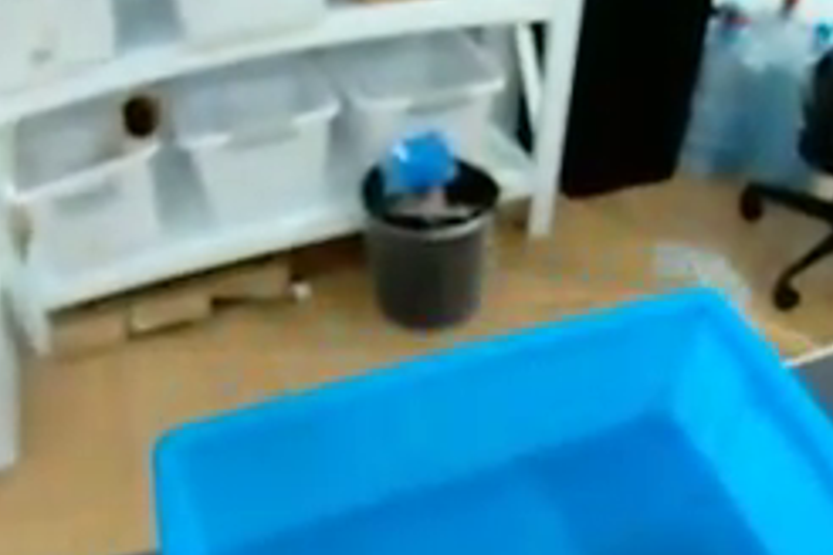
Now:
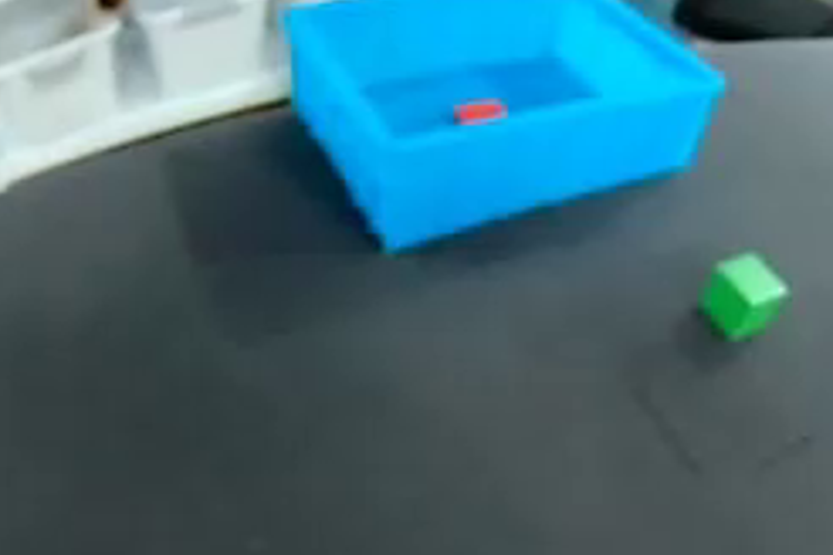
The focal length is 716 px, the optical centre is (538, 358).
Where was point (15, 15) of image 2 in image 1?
[51, 122]
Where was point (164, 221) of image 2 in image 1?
out of view
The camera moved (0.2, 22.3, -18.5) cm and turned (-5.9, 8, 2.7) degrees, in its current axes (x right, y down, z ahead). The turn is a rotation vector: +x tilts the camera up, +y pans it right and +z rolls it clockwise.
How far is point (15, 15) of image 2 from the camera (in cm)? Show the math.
Same point in image 1: (51, 122)
Lens distortion: too large to triangulate
Depth by eye ≈ 108.5 cm
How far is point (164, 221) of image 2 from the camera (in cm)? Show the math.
Same point in image 1: out of view, so can't triangulate
Depth by eye ≈ 35.4 cm
